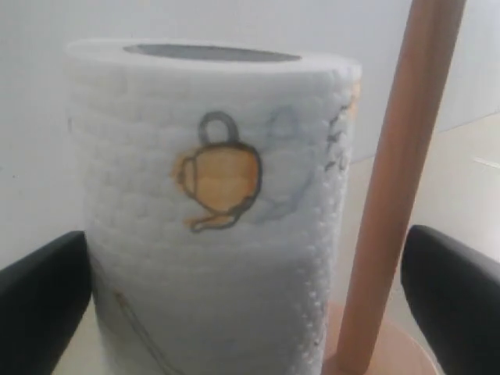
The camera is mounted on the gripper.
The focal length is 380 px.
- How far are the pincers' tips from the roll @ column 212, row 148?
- Approximately 56 millimetres
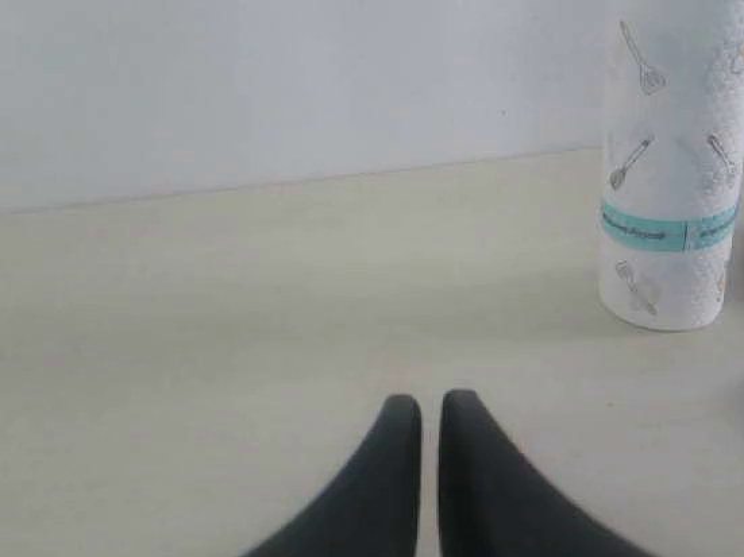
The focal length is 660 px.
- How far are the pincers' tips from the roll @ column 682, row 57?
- Approximately 289 millimetres
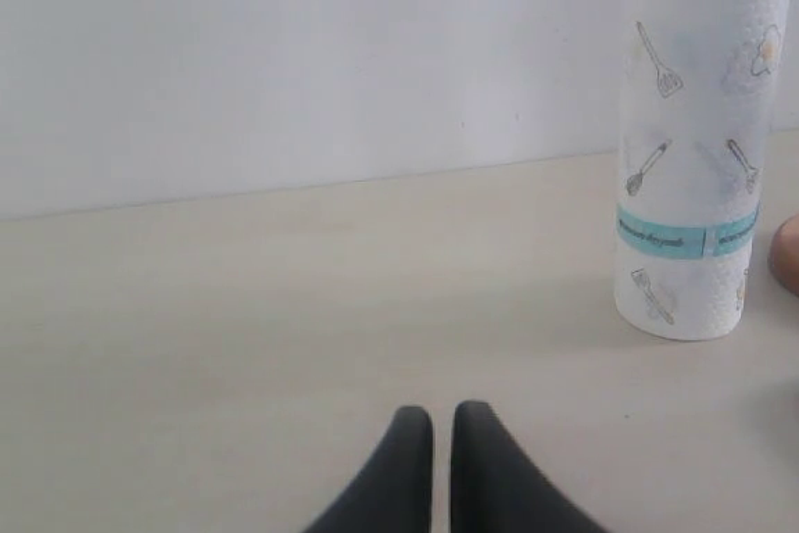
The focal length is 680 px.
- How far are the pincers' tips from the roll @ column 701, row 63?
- Approximately 289 millimetres
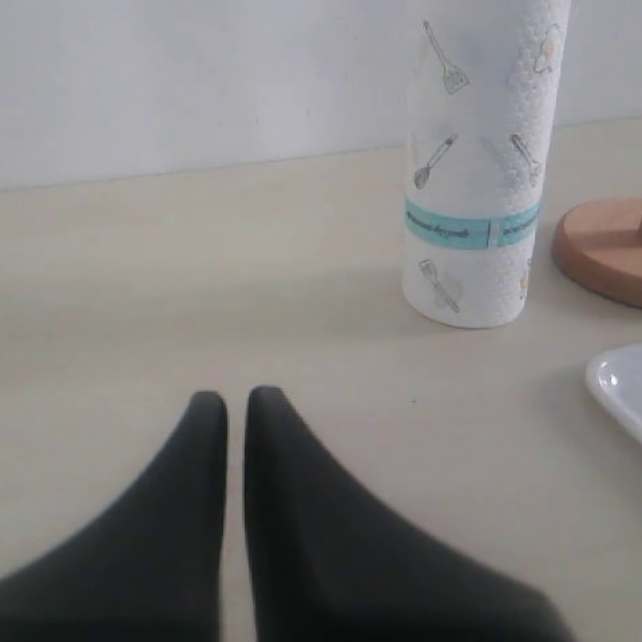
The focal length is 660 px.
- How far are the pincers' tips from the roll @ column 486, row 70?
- Approximately 290 millimetres
